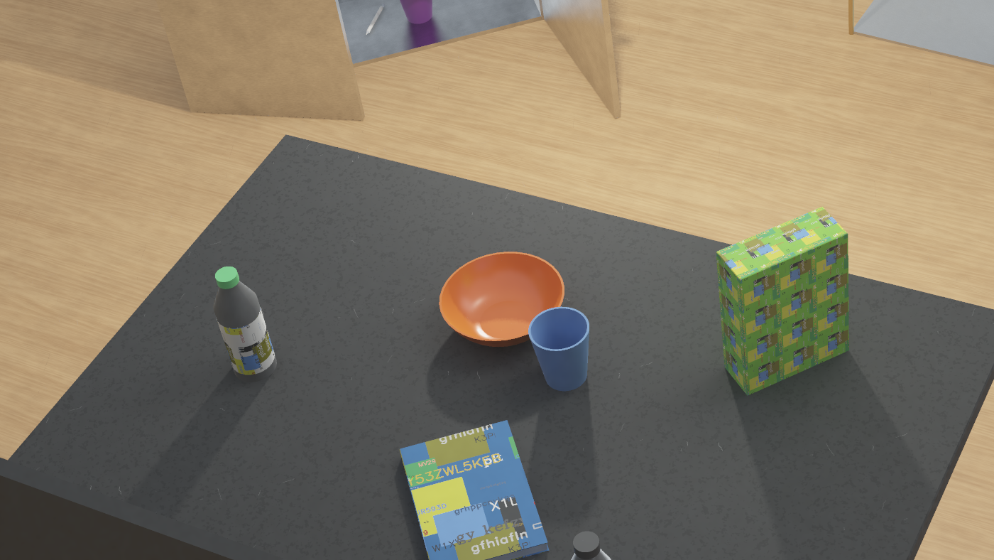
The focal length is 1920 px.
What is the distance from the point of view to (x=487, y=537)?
238.4 cm

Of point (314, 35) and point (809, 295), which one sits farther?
point (314, 35)

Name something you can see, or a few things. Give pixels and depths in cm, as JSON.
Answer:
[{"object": "book", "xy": [473, 497], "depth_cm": 243.4}, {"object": "box", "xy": [784, 300], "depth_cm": 243.0}]

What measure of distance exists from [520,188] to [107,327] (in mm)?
893

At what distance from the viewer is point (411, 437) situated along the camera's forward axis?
100.13 inches

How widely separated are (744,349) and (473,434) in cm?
36.9

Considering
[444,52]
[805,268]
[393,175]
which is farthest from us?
[444,52]

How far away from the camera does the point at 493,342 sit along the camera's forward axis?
2.585m

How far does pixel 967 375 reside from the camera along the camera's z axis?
2492 millimetres

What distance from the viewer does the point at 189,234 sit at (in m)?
4.052

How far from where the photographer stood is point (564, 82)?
13.960 ft

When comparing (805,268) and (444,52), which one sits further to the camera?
(444,52)

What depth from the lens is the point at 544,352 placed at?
250.7cm

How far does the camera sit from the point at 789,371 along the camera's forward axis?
2522 millimetres

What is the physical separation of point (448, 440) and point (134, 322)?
551 millimetres

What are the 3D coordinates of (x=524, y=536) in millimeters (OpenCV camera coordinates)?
(34, 317, 2377)

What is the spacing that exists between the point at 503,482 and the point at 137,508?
62.7 centimetres

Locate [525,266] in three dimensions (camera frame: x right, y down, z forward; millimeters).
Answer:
(40, -19, 2697)
